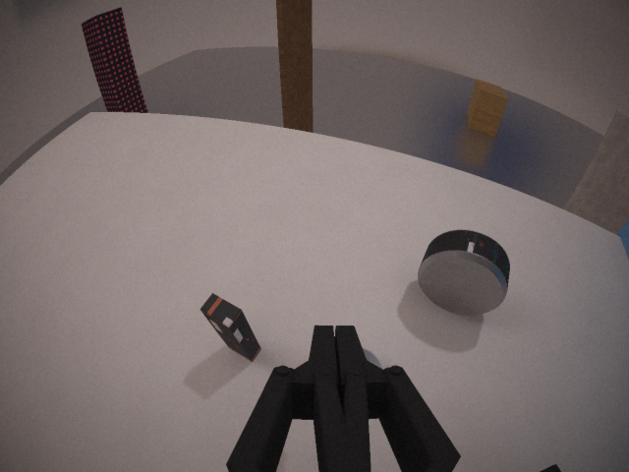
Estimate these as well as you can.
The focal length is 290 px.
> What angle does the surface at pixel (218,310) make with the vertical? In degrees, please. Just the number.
90
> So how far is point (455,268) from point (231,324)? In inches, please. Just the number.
6.9
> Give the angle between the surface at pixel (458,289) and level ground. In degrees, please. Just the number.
90
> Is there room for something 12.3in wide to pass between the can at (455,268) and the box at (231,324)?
No.
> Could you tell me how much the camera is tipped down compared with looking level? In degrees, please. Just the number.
49
